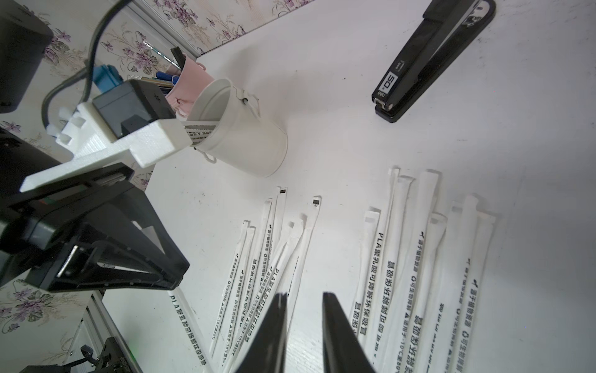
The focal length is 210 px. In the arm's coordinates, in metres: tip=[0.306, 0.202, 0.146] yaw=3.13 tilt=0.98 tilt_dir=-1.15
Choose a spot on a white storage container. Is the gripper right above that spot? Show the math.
White storage container: pixel (245, 139)
Going straight down, the gripper lands at: (377, 290)
Error right in the image ≈ -0.126 m
Error up in the image ≈ 0.164 m
Image right, in the arm's axes = (cos(yaw), sin(yaw)) = (cos(3.13), sin(3.13)) = (-1.000, 0.012)
Image up, in the arm's axes = (-sin(yaw), cos(yaw)) = (-0.012, -1.000)
Move = error right × image right + error up × image up = -0.126 × (-1.000, 0.012) + 0.164 × (-0.012, -1.000) = (0.124, -0.166) m
Goal = tip + move = (0.306, 0.202) + (0.124, -0.166) = (0.430, 0.036) m
Length of the move = √(0.124² + (-0.166)²) = 0.207 m
Lined up (within 0.02 m)? 0.207 ≥ 0.02, so no
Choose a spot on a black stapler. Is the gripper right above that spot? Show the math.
Black stapler: pixel (428, 54)
Going straight down, the gripper lands at: (377, 290)
Error right in the image ≈ 0.086 m
Error up in the image ≈ 0.205 m
Image right, in the arm's axes = (cos(yaw), sin(yaw)) = (cos(3.13), sin(3.13)) = (-1.000, 0.012)
Image up, in the arm's axes = (-sin(yaw), cos(yaw)) = (-0.012, -1.000)
Move = error right × image right + error up × image up = 0.086 × (-1.000, 0.012) + 0.205 × (-0.012, -1.000) = (-0.088, -0.204) m
Goal = tip + move = (0.306, 0.202) + (-0.088, -0.204) = (0.218, -0.002) m
Length of the move = √((-0.088)² + (-0.204)²) = 0.222 m
Lined up (within 0.02 m)? 0.222 ≥ 0.02, so no
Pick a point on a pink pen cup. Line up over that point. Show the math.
Pink pen cup: pixel (194, 81)
Going straight down, the gripper lands at: (377, 290)
Error right in the image ≈ -0.262 m
Error up in the image ≈ 0.320 m
Image right, in the arm's axes = (cos(yaw), sin(yaw)) = (cos(3.13), sin(3.13)) = (-1.000, 0.012)
Image up, in the arm's axes = (-sin(yaw), cos(yaw)) = (-0.012, -1.000)
Move = error right × image right + error up × image up = -0.262 × (-1.000, 0.012) + 0.320 × (-0.012, -1.000) = (0.258, -0.323) m
Goal = tip + move = (0.306, 0.202) + (0.258, -0.323) = (0.564, -0.121) m
Length of the move = √(0.258² + (-0.323)²) = 0.413 m
Lined up before moving (within 0.02 m)? 0.413 ≥ 0.02, so no
